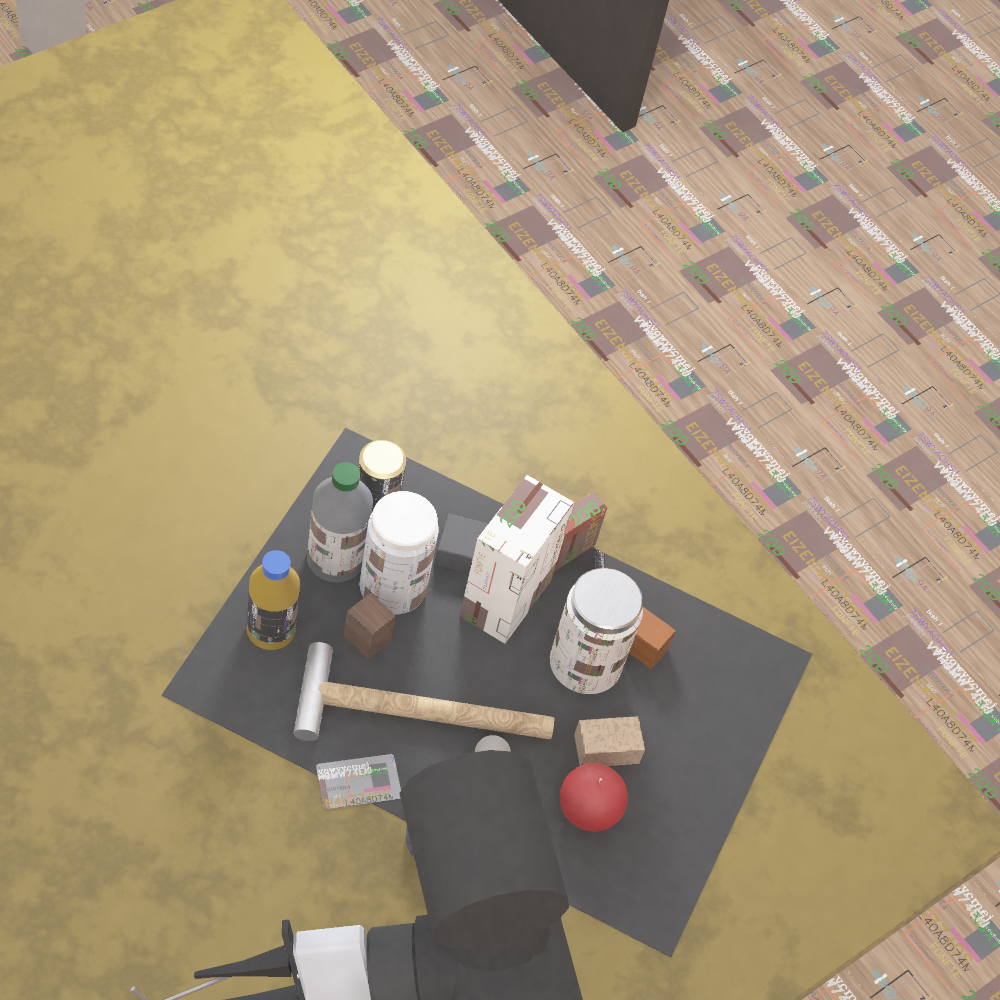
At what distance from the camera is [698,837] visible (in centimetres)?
222.1

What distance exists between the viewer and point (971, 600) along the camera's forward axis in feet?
10.97

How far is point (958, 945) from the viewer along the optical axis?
9.834 ft

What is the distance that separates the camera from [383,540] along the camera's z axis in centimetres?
221.0

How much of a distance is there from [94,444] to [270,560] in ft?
1.14

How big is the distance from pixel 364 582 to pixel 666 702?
1.210ft

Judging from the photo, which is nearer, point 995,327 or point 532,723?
point 532,723

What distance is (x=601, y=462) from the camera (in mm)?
2486

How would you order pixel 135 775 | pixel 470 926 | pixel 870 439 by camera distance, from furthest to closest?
1. pixel 870 439
2. pixel 135 775
3. pixel 470 926

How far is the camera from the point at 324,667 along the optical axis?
2.25m

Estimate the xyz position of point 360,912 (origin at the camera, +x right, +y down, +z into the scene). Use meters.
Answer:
(-0.146, 0.430, 2.122)

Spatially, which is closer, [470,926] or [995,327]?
[470,926]

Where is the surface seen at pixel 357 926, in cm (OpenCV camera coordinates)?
(-11.7, 35.2, 167.7)

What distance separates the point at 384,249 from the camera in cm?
262.9

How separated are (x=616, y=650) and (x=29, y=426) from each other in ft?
2.46

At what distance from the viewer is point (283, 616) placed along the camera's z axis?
2224 millimetres

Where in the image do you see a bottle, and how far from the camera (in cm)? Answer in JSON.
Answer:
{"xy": [273, 602], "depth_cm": 219.7}

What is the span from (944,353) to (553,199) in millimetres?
757

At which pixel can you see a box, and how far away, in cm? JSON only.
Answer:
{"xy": [515, 558], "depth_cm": 219.0}
